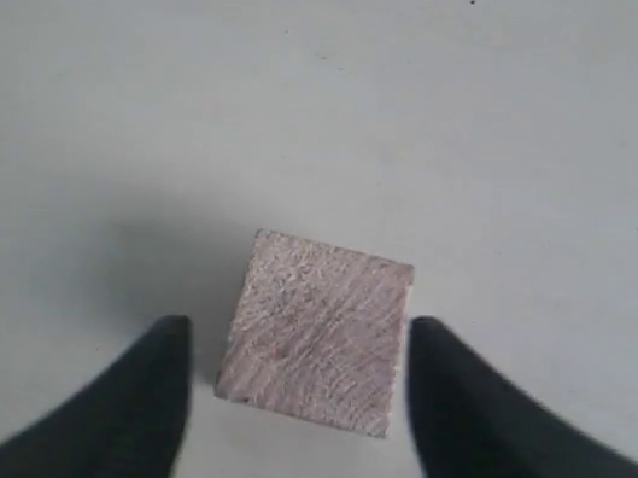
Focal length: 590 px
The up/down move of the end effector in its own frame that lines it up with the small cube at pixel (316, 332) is 2.1 centimetres down.
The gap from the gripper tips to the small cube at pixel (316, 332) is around 4.4 centimetres.
